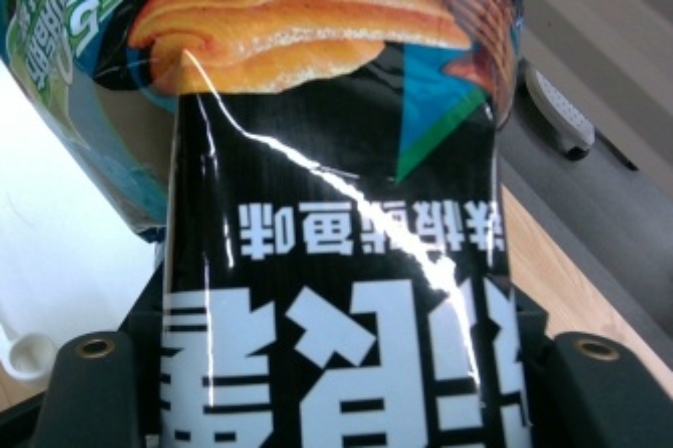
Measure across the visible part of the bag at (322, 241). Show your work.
Actual size ≈ 4.9 cm
Endpoints: (169, 247), (504, 234)
Size in pixels = √((504 − 169)² + (247 − 234)²) = 335 px
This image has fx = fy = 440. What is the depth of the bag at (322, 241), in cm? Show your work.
Depth = focal length × actual size / size in pixels = 440 × 4.9 / 335 = 6.4 cm
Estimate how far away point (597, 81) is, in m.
1.173
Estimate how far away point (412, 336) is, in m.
0.061
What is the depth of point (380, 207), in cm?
6.3
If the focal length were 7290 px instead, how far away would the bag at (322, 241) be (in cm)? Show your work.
Depth = focal length × actual size / size in pixels = 7290 × 4.9 / 335 = 106.6 cm
